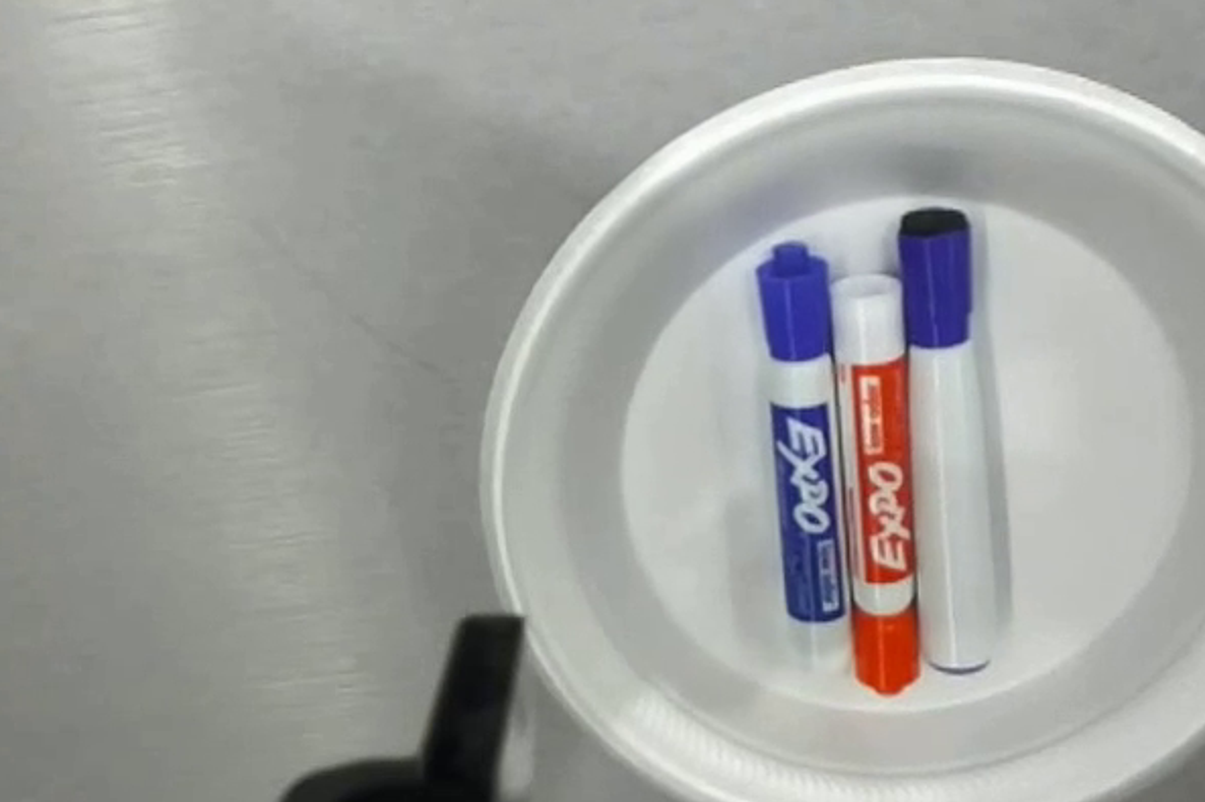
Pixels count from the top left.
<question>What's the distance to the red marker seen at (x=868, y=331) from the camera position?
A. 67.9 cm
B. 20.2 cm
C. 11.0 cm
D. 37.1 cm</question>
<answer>D</answer>
